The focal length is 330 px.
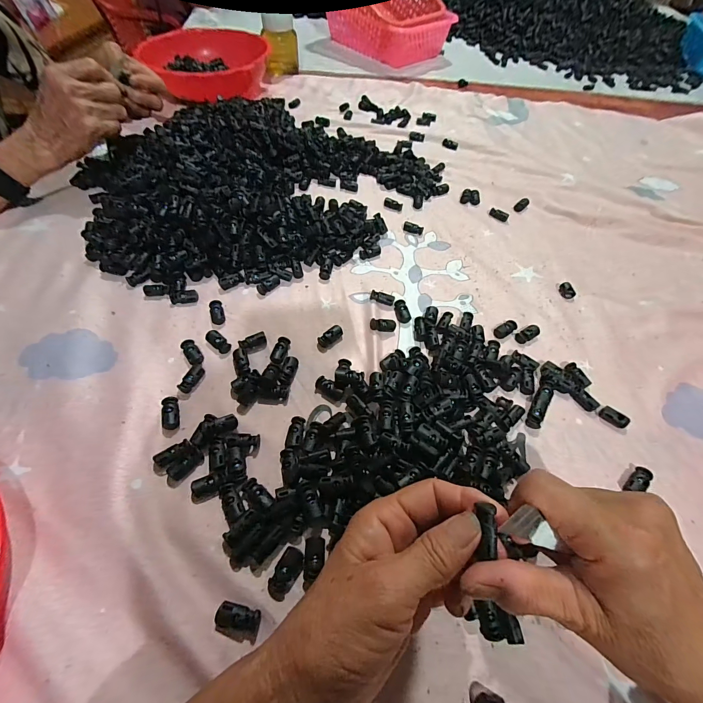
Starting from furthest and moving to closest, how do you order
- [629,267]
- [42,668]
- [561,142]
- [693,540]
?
[561,142] > [629,267] > [693,540] > [42,668]

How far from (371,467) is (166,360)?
22.1 centimetres

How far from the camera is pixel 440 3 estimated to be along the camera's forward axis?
0.773m

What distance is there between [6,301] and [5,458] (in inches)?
7.04

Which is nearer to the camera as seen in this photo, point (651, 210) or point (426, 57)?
point (651, 210)

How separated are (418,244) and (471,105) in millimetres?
444

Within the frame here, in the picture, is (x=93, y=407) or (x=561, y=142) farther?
(x=561, y=142)

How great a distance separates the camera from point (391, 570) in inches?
6.25

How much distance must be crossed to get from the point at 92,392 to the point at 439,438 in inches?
11.95

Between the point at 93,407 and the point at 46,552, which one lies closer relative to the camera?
the point at 46,552

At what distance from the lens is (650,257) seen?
0.454 metres

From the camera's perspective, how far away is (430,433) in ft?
0.921

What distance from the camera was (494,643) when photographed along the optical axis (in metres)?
0.222

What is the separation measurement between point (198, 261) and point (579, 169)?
62.8 centimetres

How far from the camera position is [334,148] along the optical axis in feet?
1.724

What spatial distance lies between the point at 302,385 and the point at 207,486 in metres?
0.115

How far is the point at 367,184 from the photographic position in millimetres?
511

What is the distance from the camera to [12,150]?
0.391m

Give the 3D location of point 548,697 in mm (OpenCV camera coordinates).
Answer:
(124, 217, 210)

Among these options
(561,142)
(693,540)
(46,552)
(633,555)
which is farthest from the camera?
(561,142)

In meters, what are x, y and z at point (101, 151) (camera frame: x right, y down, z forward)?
(-0.318, -0.255, 0.426)

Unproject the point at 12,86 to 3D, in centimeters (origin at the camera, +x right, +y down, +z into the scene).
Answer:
(-55.9, -43.7, 55.1)

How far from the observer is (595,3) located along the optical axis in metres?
0.866
